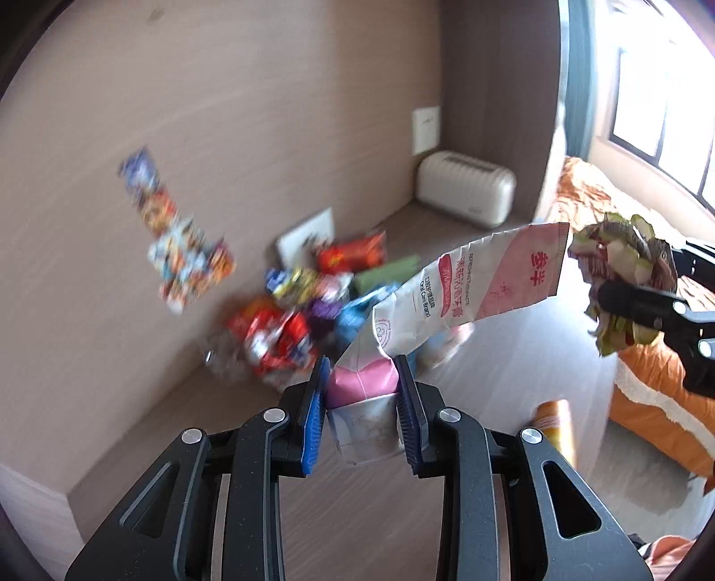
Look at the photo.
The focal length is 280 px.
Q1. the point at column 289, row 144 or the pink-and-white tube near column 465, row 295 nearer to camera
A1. the pink-and-white tube near column 465, row 295

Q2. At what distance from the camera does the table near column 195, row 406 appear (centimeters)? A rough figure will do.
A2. 26 centimeters

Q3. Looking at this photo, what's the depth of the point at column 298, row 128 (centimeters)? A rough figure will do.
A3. 26 centimeters

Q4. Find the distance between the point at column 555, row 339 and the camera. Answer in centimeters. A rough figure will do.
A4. 28 centimeters

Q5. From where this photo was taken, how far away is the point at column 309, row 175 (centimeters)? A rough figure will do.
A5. 30 centimeters

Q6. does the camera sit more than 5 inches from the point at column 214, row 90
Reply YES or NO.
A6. YES

